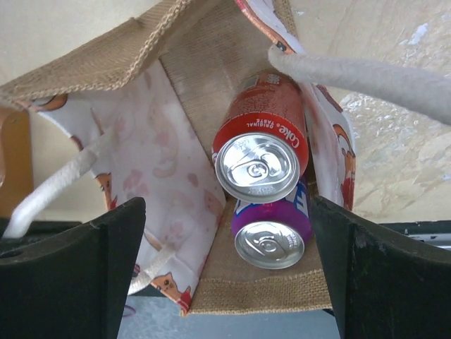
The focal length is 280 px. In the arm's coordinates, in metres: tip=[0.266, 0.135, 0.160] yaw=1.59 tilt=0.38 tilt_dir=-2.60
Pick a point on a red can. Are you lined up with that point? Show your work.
Red can: at (260, 151)
Spot straight below the gripper: (239, 168)
Offset right in the picture ~ 0.013 m
Offset up in the picture ~ 0.014 m
Picture right, in the arm's axes = (cos(yaw), sin(yaw)) = (cos(1.59), sin(1.59)) = (-0.019, 1.000)
Picture up, in the arm's axes = (-sin(yaw), cos(yaw)) = (-1.000, -0.019)
Move = offset right * picture right + offset up * picture up = 0.013 * (-0.019, 1.000) + 0.014 * (-1.000, -0.019) = (-0.014, 0.013) m
Target = tip + move = (0.266, 0.135) + (-0.014, 0.013) = (0.252, 0.148) m
Distance to move = sqrt((-0.014)**2 + 0.013**2) = 0.019 m
Lined up (within 0.02 m)? 0.019 < 0.02, so yes
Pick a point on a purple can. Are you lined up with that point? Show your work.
Purple can: at (270, 232)
Spot straight below the gripper: (239, 168)
Offset right in the picture ~ 0.025 m
Offset up in the picture ~ -0.053 m
Picture right, in the arm's axes = (cos(yaw), sin(yaw)) = (cos(1.59), sin(1.59)) = (-0.019, 1.000)
Picture up, in the arm's axes = (-sin(yaw), cos(yaw)) = (-1.000, -0.019)
Move = offset right * picture right + offset up * picture up = 0.025 * (-0.019, 1.000) + (-0.053) * (-1.000, -0.019) = (0.053, 0.026) m
Target = tip + move = (0.266, 0.135) + (0.053, 0.026) = (0.319, 0.161) m
Distance to move = sqrt(0.053**2 + 0.026**2) = 0.059 m
Lined up (within 0.02 m)? 0.059 >= 0.02, so no
